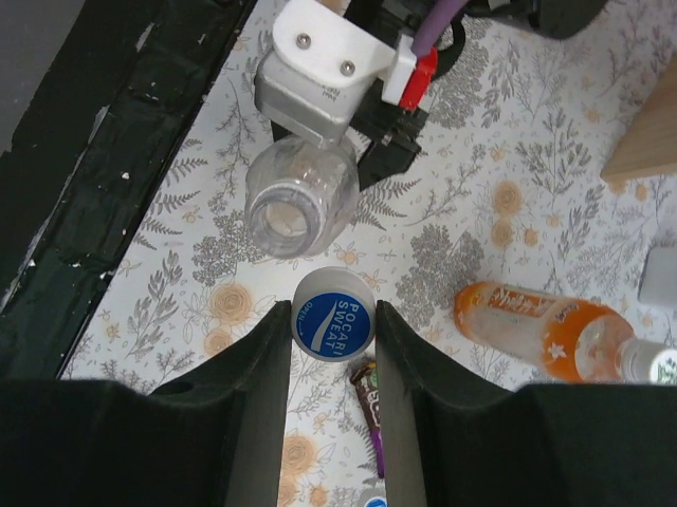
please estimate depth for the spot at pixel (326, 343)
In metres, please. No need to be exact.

Maybe 0.14 m.

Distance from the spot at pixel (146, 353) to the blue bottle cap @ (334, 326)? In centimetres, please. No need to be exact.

Straight line: 32 cm.

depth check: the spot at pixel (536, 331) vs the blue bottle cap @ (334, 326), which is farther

The spot at pixel (536, 331) is further away.

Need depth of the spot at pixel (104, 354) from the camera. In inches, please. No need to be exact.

Somewhere near 15 in.

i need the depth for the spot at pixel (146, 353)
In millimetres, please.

Its depth is about 392 mm.

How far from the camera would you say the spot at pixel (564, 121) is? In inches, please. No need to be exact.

About 19 in from the camera.

